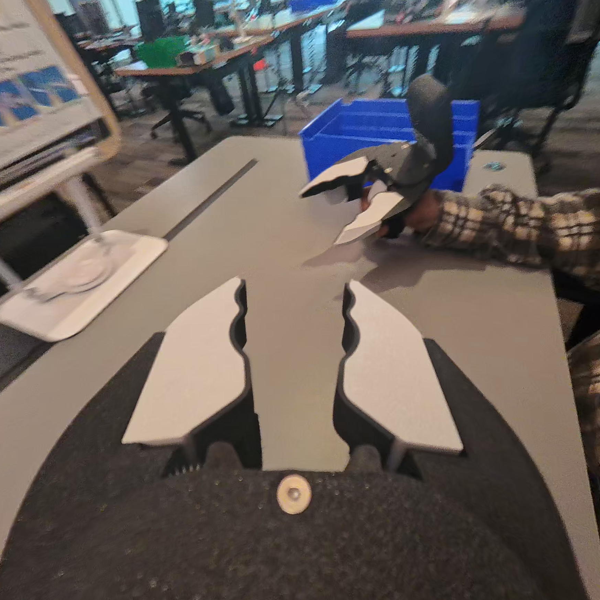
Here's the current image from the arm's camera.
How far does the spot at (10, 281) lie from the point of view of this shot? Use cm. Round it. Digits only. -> 37
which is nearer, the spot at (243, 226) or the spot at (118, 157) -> spot at (243, 226)
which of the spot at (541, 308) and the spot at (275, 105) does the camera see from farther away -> spot at (275, 105)
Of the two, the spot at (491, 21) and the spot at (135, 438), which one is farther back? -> spot at (491, 21)
